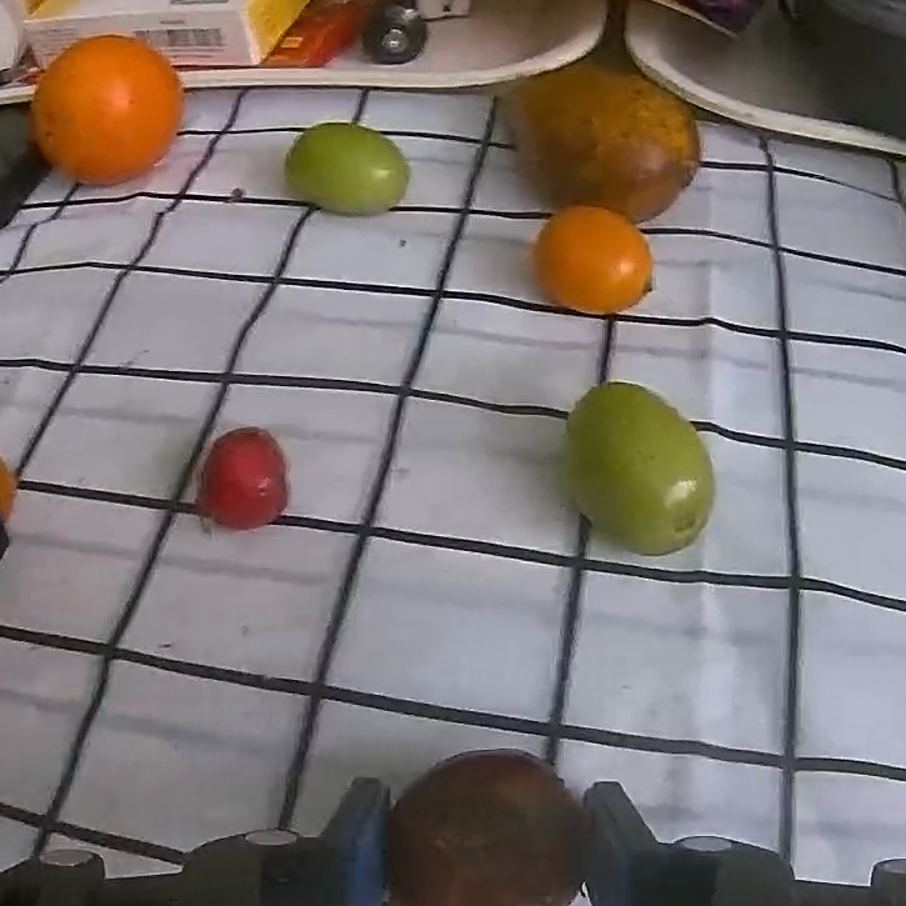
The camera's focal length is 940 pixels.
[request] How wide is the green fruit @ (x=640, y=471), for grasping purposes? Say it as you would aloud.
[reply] Thirty-seven millimetres
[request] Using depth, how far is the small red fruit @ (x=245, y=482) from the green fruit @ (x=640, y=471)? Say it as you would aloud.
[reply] Eighty-two millimetres
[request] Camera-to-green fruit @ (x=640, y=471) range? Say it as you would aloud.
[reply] One hundred eighty-five millimetres
